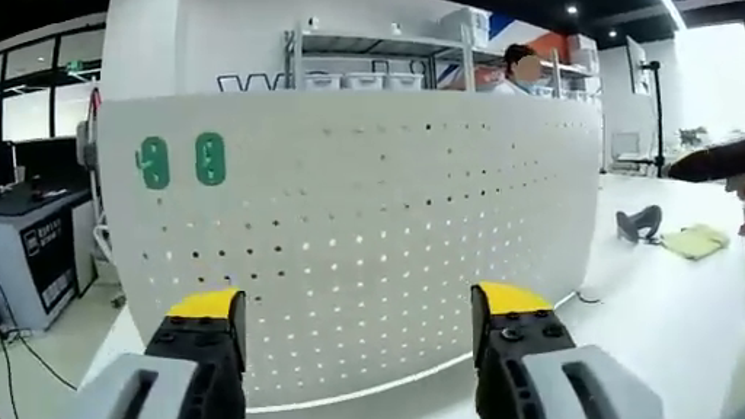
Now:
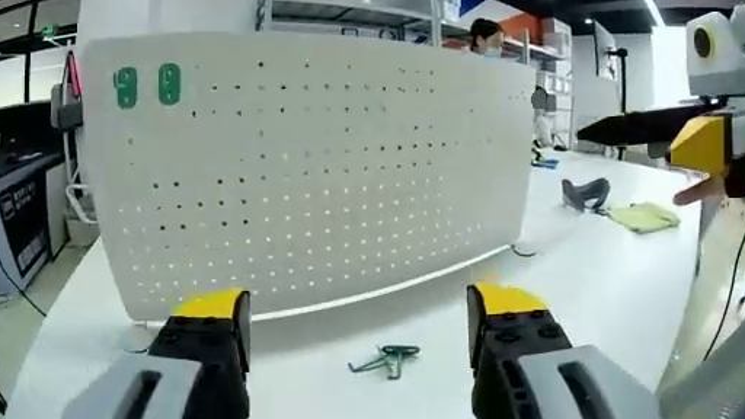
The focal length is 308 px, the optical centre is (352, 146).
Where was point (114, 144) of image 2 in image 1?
[144, 232]
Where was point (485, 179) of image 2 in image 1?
[557, 232]
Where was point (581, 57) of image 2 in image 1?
[611, 73]
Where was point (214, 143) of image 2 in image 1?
[272, 231]
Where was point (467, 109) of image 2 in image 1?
[544, 161]
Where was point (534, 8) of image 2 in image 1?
[560, 26]
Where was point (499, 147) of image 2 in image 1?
[571, 196]
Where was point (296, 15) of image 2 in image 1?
[325, 49]
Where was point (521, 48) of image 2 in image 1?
[551, 69]
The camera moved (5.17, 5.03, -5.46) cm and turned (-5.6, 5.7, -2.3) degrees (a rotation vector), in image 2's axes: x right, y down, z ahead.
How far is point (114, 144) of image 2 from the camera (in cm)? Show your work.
Match in image 1: (144, 232)
Lens distortion: too large to triangulate
Depth ≈ 26.5 cm
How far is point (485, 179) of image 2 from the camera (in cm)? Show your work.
Match in image 1: (557, 232)
Lens distortion: too large to triangulate
Depth ≈ 49.1 cm
